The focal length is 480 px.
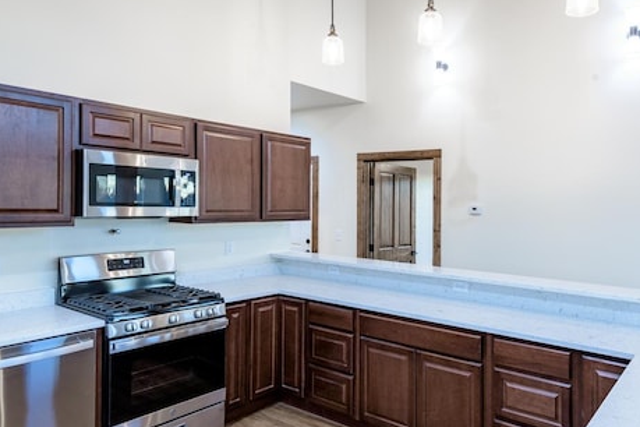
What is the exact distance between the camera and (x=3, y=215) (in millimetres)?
2553

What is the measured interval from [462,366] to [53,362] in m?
2.09

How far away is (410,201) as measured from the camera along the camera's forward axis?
21.4 feet

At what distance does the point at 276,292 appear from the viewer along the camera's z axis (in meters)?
3.57

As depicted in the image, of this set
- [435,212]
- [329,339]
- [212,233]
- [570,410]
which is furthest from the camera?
[435,212]

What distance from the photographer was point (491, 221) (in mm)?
4701

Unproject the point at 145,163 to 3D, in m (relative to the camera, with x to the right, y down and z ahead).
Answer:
(-1.06, -0.30, 3.08)

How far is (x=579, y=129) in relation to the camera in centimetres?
416

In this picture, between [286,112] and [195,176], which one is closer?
[195,176]

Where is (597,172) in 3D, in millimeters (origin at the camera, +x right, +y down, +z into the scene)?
(2481, -368, 4060)

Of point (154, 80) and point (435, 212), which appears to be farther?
point (435, 212)

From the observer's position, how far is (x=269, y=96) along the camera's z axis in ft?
14.5

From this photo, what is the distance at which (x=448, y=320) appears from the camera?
104 inches

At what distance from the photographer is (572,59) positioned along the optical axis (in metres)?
4.17

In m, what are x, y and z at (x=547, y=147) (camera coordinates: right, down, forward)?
(2.15, -0.63, 4.33)

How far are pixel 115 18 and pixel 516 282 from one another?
315 cm

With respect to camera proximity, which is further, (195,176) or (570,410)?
(195,176)

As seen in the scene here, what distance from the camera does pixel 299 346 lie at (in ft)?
11.4

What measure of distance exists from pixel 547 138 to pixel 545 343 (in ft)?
8.72

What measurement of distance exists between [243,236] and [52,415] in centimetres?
201

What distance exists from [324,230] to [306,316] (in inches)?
109

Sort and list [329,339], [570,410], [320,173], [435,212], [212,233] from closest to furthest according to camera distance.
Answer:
1. [570,410]
2. [329,339]
3. [212,233]
4. [435,212]
5. [320,173]

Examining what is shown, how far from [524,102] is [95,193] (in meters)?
3.74
